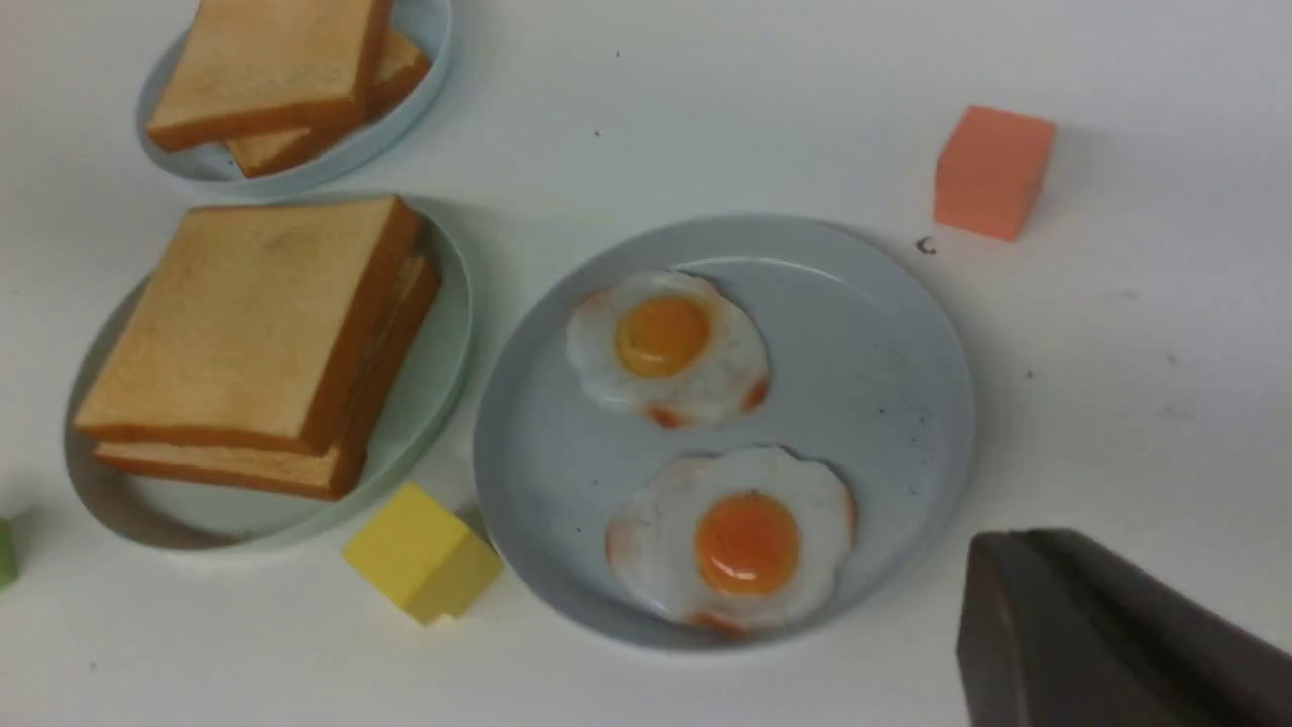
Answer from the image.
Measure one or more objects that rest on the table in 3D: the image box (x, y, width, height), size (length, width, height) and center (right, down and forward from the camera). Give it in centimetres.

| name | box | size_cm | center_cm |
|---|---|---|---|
| yellow block | [343, 484, 159, 140] | [3.6, 3.4, 3.5] | [-7.7, 7.3, 33.2] |
| orange block | [934, 106, 123, 136] | [3.8, 3.6, 3.7] | [14.0, -7.3, 36.8] |
| gray plate | [474, 216, 501, 434] | [18.4, 17.3, 1.6] | [2.7, 1.9, 35.1] |
| light green plate | [64, 224, 412, 329] | [18.2, 12.8, 2.1] | [-15.5, 2.4, 39.3] |

